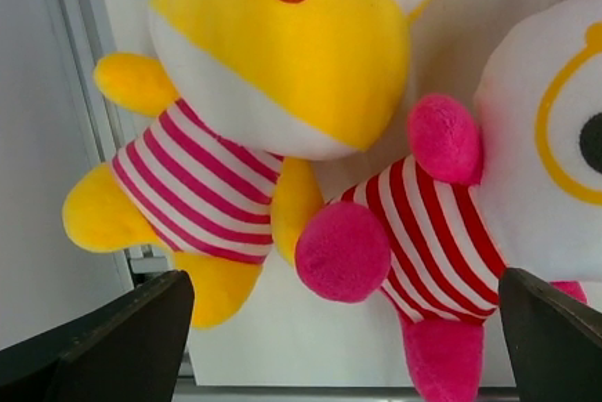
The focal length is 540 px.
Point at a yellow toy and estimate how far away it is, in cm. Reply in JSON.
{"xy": [279, 20], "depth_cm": 19.2}
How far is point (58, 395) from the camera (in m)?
0.082
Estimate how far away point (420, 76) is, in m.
0.264
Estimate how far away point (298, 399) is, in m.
0.334
